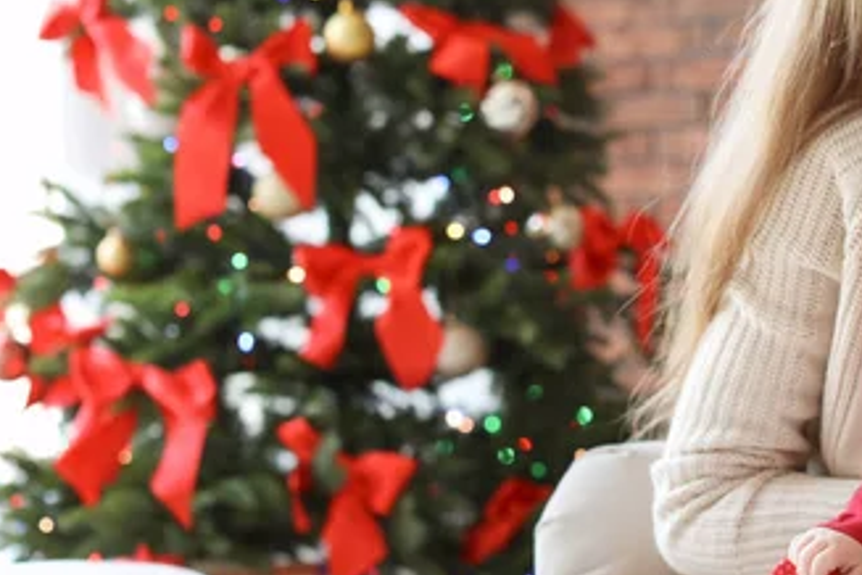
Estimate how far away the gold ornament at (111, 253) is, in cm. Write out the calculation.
Edges: (115, 227), (115, 279)
Real size: about 7.4 cm
Size in the image = 279 - 227 = 52 px
Focal length: about 1930 px
Distance = focal length * real size / size in the image = 1930 * 7.4 / 52 = 274.7 cm
